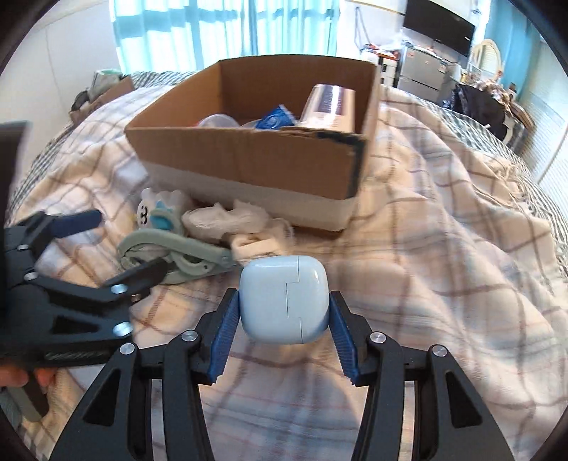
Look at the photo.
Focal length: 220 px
Prompt: Please estimate how far the point at (305, 222) lies from the point at (264, 209). (Unit: m) Reply in plain English.
Response: Around 0.036 m.

Prompt: Can you tell how far the pale-blue case is from the camera, in m? Reply in plain English.
Response: Estimated at 0.106 m.

